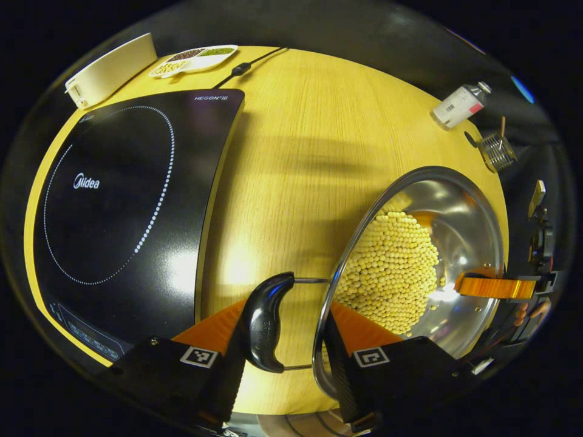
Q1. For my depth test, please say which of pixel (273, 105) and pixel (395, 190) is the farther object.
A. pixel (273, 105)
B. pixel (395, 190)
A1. A.

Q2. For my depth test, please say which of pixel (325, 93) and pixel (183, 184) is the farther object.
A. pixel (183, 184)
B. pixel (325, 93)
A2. B.

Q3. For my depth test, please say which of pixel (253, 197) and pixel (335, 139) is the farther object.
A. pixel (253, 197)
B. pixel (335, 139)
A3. B.

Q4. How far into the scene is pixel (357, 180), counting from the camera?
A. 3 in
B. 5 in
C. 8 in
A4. C.

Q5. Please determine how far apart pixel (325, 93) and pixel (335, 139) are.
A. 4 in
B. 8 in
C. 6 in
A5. A.

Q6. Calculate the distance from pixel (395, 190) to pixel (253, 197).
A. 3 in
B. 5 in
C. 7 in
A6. B.

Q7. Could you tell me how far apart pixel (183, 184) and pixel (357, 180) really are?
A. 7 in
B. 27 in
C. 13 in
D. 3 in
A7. A.

